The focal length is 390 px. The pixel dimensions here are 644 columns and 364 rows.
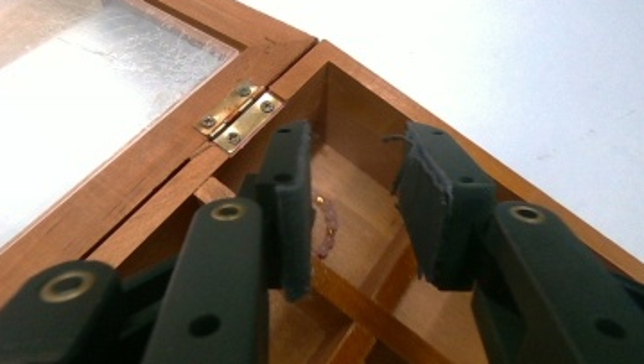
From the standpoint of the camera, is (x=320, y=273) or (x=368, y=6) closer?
(x=320, y=273)

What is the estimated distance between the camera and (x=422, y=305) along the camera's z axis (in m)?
0.154

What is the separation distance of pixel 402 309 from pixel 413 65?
0.128 m

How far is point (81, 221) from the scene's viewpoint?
0.344 ft

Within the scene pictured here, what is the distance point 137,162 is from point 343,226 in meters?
0.083

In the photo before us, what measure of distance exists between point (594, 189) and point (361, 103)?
137 mm

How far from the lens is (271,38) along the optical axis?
140 mm

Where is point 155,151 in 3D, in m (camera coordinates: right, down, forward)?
(-0.049, -0.009, 0.116)

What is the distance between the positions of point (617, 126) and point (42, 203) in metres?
0.281

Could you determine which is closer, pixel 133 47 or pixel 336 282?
pixel 336 282

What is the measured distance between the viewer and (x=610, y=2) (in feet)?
0.840

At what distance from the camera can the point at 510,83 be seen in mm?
214

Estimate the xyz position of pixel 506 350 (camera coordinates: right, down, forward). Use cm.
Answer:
(3.1, 2.8, 6.4)

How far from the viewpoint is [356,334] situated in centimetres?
9.8

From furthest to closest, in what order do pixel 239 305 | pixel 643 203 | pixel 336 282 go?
pixel 643 203, pixel 336 282, pixel 239 305

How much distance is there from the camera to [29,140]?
0.163 metres

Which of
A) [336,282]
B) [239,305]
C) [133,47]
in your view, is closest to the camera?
[239,305]

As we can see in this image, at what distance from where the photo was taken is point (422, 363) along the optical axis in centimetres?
9.7

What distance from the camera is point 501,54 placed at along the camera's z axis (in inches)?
8.75

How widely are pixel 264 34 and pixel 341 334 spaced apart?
104mm

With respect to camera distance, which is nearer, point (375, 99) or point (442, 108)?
point (375, 99)

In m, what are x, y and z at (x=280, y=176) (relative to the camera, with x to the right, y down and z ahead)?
(-0.008, -0.001, 0.077)

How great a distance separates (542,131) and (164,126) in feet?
0.603
